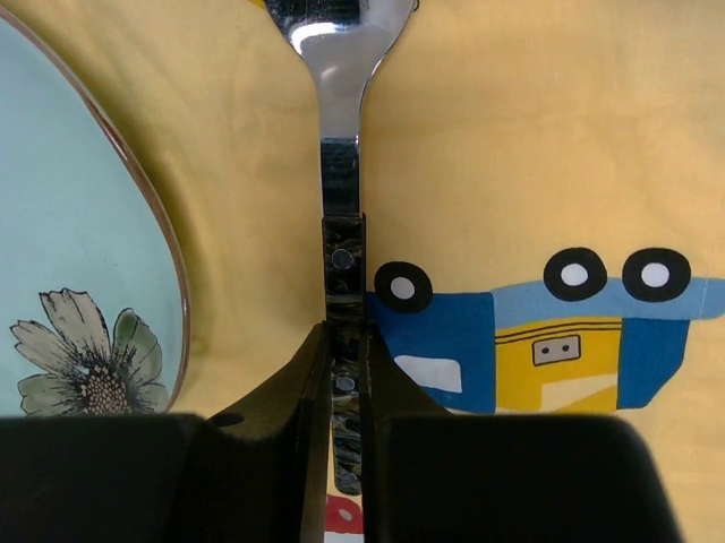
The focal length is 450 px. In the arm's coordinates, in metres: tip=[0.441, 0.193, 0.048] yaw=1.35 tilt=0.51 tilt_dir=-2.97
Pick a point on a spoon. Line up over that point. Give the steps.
Spoon: pixel (341, 147)
Going straight down, the gripper lands at: (356, 316)
Offset right in the image ≈ 0.000 m
Offset up in the image ≈ 0.059 m
Image right, in the arm's axes = (cos(yaw), sin(yaw)) = (cos(1.35), sin(1.35)) = (0.219, 0.976)
Image up, in the arm's axes = (-sin(yaw), cos(yaw)) = (-0.976, 0.219)
Move = offset right × image right + offset up × image up = 0.000 × (0.219, 0.976) + 0.059 × (-0.976, 0.219) = (-0.058, 0.013) m
Goal = tip + move = (0.441, 0.193) + (-0.058, 0.013) = (0.383, 0.206) m
Distance to move = √((-0.058)² + 0.013²) = 0.059 m
Lined up before moving (within 0.02 m)? 0.059 ≥ 0.02, so no
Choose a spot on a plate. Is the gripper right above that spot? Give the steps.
Plate: pixel (79, 259)
Going straight down, the gripper lands at: (356, 316)
Offset right in the image ≈ -0.104 m
Offset up in the image ≈ 0.018 m
Image right, in the arm's axes = (cos(yaw), sin(yaw)) = (cos(1.35), sin(1.35)) = (0.219, 0.976)
Image up, in the arm's axes = (-sin(yaw), cos(yaw)) = (-0.976, 0.219)
Move = offset right × image right + offset up × image up = -0.104 × (0.219, 0.976) + 0.018 × (-0.976, 0.219) = (-0.040, -0.098) m
Goal = tip + move = (0.441, 0.193) + (-0.040, -0.098) = (0.401, 0.095) m
Distance to move = √((-0.040)² + (-0.098)²) = 0.106 m
Lined up (within 0.02 m)? 0.106 ≥ 0.02, so no
